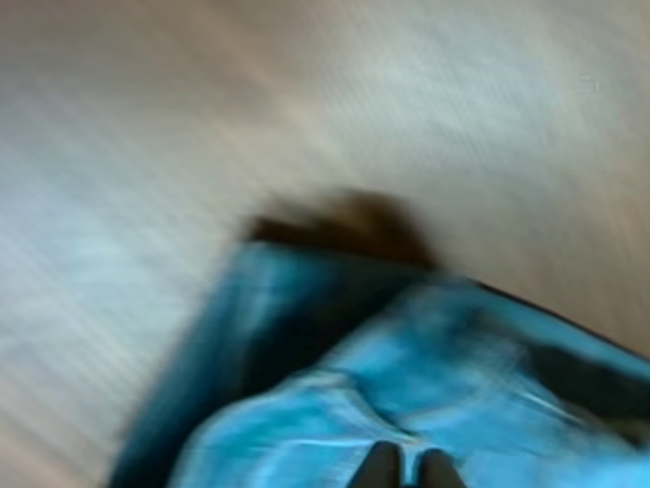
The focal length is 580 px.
<question>Need depth of the surface at (375,335) from the camera.</question>
<answer>26.7 cm.</answer>
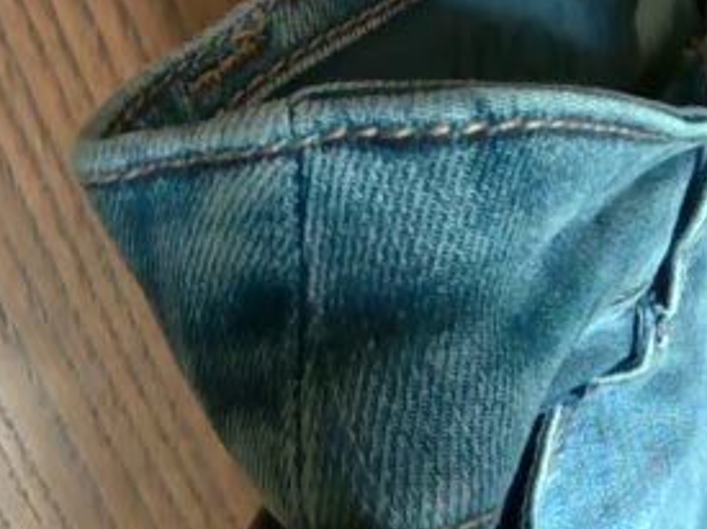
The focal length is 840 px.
<question>Need depth of the surface at (106,19) from the camera.</question>
<answer>16.0 cm.</answer>
